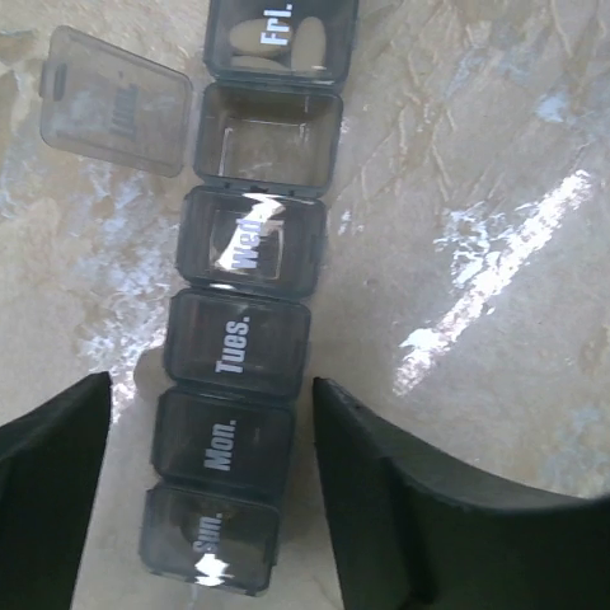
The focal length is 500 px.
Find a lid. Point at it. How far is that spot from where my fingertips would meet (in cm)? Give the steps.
Where the fingertips would meet: at (210, 390), depth ≈ 14.8 cm
Lid: at (116, 107), depth ≈ 12.4 cm
Forward = object depth - fingertip depth = 12.4 - 14.8 = -2.4 cm
Right of the fingertips ≈ -2.2 cm
Down from the fingertips ≈ -7.5 cm
Distance = √(forward² + right² + down²) = √((-2.4)² + (-2.2)² + (-7.5)²) = 8.2 cm
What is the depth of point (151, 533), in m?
0.144
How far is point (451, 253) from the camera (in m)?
0.148
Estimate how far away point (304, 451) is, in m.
0.158
